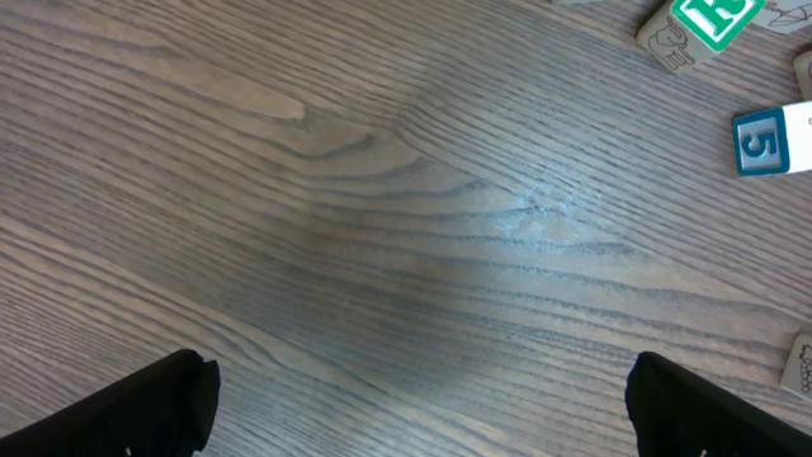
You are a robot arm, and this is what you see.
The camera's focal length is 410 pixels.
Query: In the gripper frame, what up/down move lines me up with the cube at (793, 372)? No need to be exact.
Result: Down by 3 inches
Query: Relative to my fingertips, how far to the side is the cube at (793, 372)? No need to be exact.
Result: Right by 8 inches
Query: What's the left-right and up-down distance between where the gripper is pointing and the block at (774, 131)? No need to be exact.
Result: Right by 7 inches / up by 1 inch
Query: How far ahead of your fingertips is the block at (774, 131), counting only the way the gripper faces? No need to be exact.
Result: Roughly 4 inches
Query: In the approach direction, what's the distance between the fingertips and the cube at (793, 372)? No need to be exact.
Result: Roughly 3 inches
